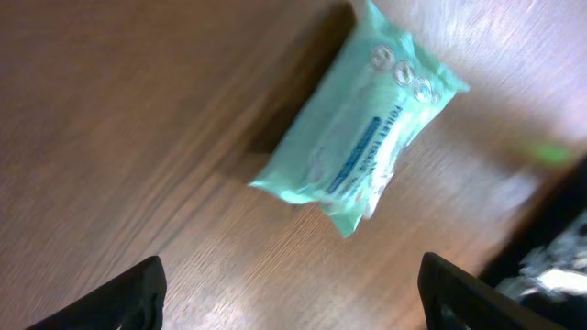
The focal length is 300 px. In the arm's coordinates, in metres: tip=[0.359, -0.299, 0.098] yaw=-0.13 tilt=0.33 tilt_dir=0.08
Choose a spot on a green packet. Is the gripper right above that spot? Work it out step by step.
Green packet: pixel (388, 86)
Going straight down, the gripper lands at: (240, 158)
Gap right in the picture ≈ 0.072 m
Gap up in the picture ≈ 0.048 m
Picture right, in the arm's axes = (cos(yaw), sin(yaw)) = (cos(-0.13), sin(-0.13)) = (0.992, -0.130)
Picture up, in the arm's axes = (-sin(yaw), cos(yaw)) = (0.130, 0.992)
Move = gap right × picture right + gap up × picture up = 0.072 × (0.992, -0.130) + 0.048 × (0.130, 0.992) = (0.078, 0.038) m
New position = tip + move = (0.359, -0.299) + (0.078, 0.038) = (0.437, -0.261) m
Length of the move = √(0.078² + 0.038²) = 0.087 m
Lined up (within 0.02 m)? 0.087 ≥ 0.02, so no
